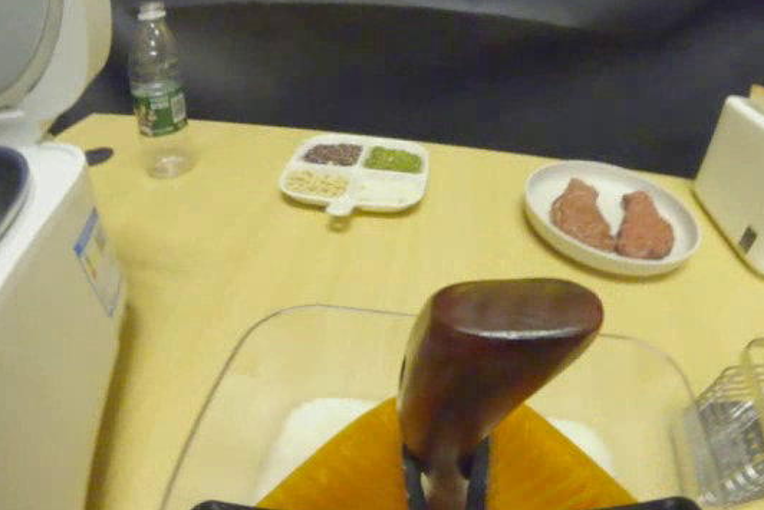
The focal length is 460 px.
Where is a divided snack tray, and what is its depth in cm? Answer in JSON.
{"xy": [325, 178], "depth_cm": 51.1}
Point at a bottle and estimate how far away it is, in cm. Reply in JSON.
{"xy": [160, 99], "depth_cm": 43.3}
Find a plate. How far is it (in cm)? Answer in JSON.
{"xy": [612, 183], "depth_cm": 56.2}
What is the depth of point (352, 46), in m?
0.680
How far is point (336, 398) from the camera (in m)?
0.264
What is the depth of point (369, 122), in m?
0.750
